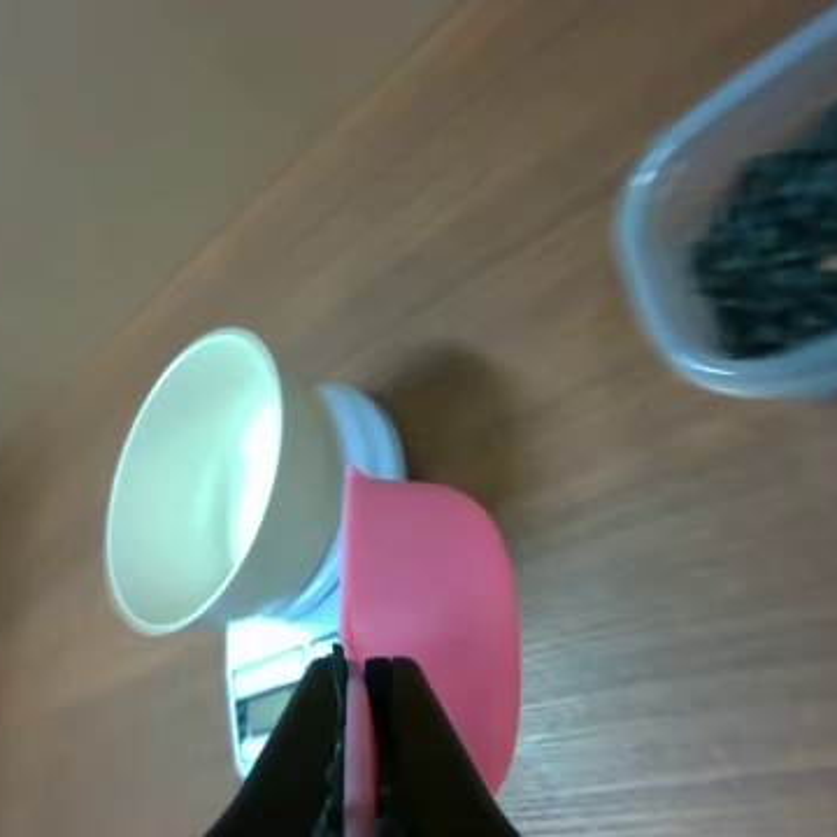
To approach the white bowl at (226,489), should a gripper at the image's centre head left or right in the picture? left
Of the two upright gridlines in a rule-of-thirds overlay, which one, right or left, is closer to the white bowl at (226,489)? left
